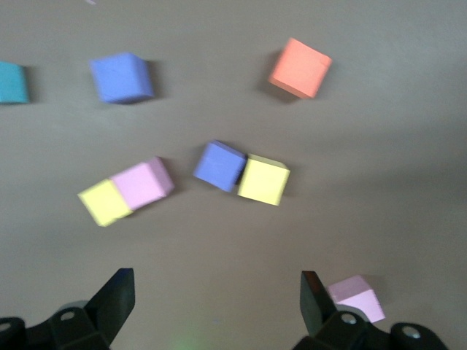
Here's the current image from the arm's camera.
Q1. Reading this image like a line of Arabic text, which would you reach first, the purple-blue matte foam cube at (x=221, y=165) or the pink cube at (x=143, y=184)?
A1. the purple-blue matte foam cube

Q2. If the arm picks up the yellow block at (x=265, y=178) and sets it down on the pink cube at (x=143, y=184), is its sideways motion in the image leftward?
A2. yes

